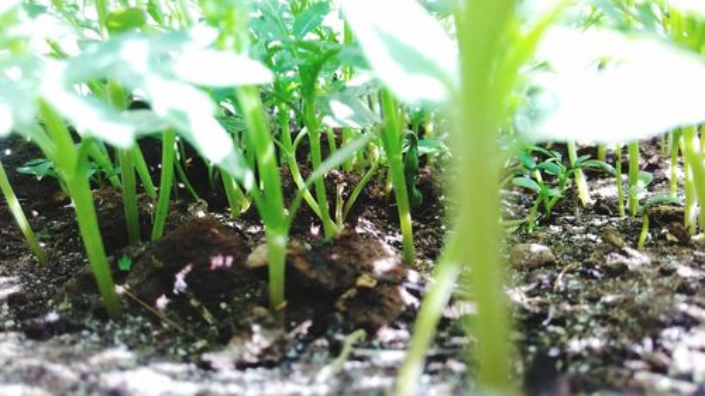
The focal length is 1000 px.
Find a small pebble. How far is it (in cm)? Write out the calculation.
Position in the image: (532, 255)
Edges: (511, 255), (554, 255)
Span in the image = 554 − 511 = 43 px
Actual span ≈ 1.3 cm
Depth = focal length × actual span ÷ span in the image = 1000 × 1.3 ÷ 43 = 30.2 cm
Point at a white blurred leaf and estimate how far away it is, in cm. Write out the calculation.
Position in the image: (196, 124)
Edges: (151, 78), (253, 182)
Span in the image = √((253 − 151)² + (182 − 78)²) = 146 px
Actual span ≈ 3.1 cm
Depth = focal length × actual span ÷ span in the image = 1000 × 3.1 ÷ 146 = 21.2 cm
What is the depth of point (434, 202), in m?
0.38
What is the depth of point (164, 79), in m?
0.21
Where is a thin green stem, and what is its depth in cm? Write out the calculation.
Position in the image: (270, 190)
Edges: (253, 89), (281, 306)
Span in the image = √((281 − 253)² + (306 − 89)²) = 219 px
Actual span ≈ 5.3 cm
Depth = focal length × actual span ÷ span in the image = 1000 × 5.3 ÷ 219 = 24.2 cm
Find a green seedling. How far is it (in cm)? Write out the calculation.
Position in the image: (398, 171)
Edges: (387, 90), (411, 264)
Span in the image = √((411 − 387)² + (264 − 90)²) = 176 px
Actual span ≈ 4.9 cm
Depth = focal length × actual span ÷ span in the image = 1000 × 4.9 ÷ 176 = 27.8 cm
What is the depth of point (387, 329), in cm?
24.7
